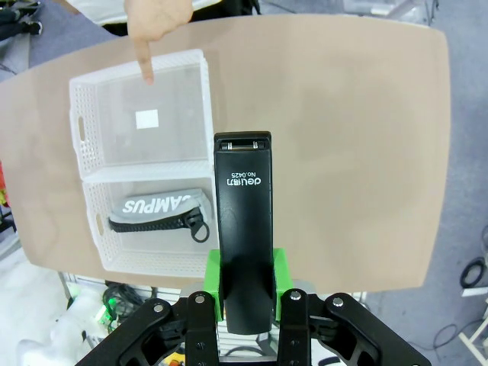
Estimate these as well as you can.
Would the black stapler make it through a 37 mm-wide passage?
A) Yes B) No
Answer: A
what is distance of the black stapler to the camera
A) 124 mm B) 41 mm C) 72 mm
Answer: A
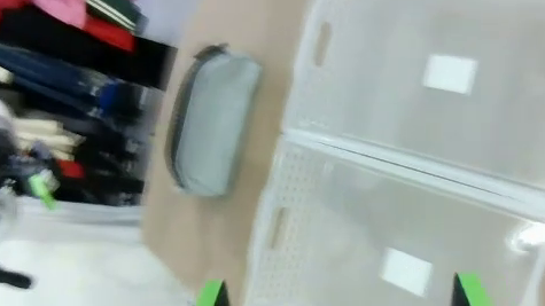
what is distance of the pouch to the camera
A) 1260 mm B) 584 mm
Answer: B
